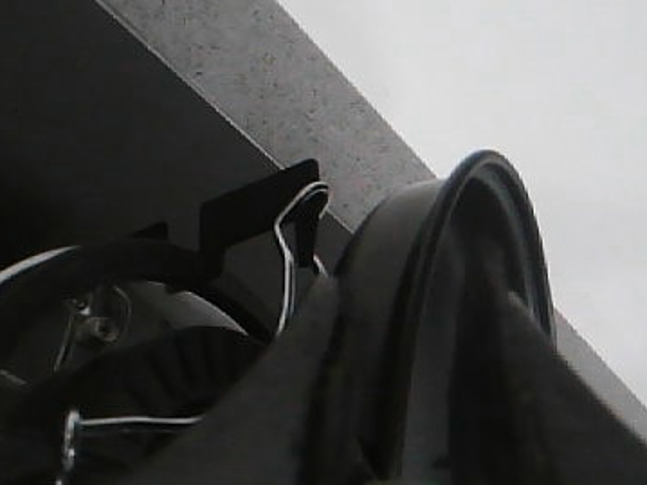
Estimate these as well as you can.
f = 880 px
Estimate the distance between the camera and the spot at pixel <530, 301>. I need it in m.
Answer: Approximately 0.221 m.
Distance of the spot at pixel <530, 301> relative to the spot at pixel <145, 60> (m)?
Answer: Approximately 0.198 m.
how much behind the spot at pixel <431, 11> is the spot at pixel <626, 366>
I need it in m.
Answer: Approximately 0.263 m.
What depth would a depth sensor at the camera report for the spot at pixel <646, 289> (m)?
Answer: Approximately 0.615 m.
